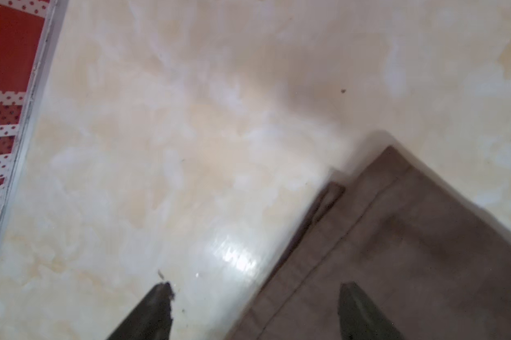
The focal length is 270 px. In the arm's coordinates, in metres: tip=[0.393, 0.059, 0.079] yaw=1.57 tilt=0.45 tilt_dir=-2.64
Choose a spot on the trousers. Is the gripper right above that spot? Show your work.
Trousers: at (450, 283)
Spot straight below the gripper: (279, 225)
Gap right in the image: about 0.090 m
Gap up in the image: about -0.022 m
Image right, in the arm's axes = (cos(yaw), sin(yaw)) = (cos(1.57), sin(1.57)) = (0.001, 1.000)
Image up, in the arm's axes = (-sin(yaw), cos(yaw)) = (-1.000, 0.001)
Move = gap right * image right + gap up * image up = 0.090 * (0.001, 1.000) + (-0.022) * (-1.000, 0.001) = (0.022, 0.090) m
New position = tip + move = (0.393, 0.059) + (0.022, 0.090) = (0.415, 0.149) m
Length of the move = sqrt(0.022^2 + 0.090^2) = 0.093 m
Lined up (within 0.02 m)? 0.093 >= 0.02, so no
